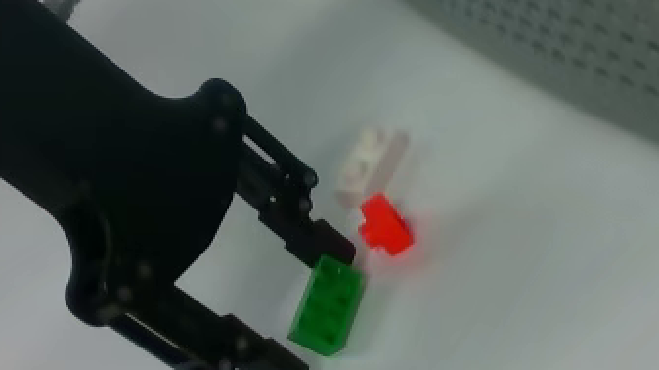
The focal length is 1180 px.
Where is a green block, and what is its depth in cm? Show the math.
Pixel: (331, 308)
Opposite edges: (301, 297), (354, 316)
Size in pixels = √((354 - 301)² + (316 - 297)²) = 56 px
Actual size ≈ 1.9 cm
Distance = focal length · actual size / size in pixels = 1180 · 1.9 / 56 = 40.0 cm
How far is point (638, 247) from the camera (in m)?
0.357
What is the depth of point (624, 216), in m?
0.367
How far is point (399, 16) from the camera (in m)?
0.508
